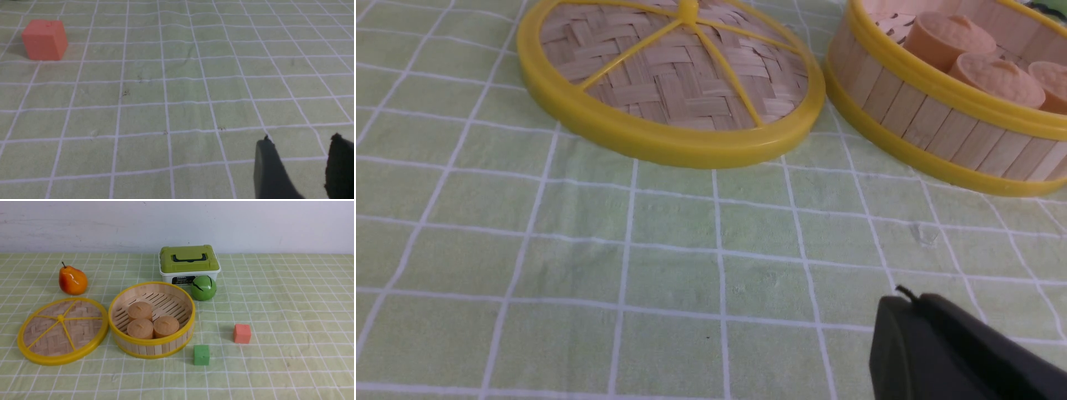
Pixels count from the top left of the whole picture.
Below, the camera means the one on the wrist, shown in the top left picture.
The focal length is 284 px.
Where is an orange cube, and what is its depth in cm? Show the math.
Pixel: (44, 39)
Opposite edges: (44, 20), (44, 60)
Apparent size = 60 - 20 = 40 px
Real size ≈ 4.9 cm
Distance = focal length · real size / apparent size = 284 · 4.9 / 40 = 34.8 cm
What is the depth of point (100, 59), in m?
0.362
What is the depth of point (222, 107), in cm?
30.2
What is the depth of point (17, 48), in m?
0.370
